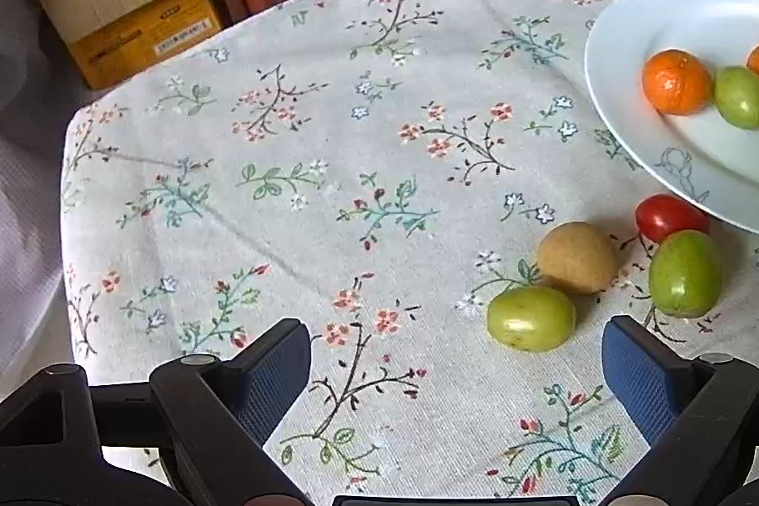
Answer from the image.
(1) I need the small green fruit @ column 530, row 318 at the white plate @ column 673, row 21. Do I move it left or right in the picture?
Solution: right
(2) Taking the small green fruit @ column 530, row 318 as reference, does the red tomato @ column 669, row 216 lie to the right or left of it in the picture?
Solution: right
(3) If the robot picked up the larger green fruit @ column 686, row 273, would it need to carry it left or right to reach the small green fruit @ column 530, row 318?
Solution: left
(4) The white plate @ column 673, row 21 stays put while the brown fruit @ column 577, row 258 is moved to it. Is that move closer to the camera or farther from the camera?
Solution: farther
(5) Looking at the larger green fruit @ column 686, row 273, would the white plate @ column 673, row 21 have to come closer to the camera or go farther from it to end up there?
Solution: closer
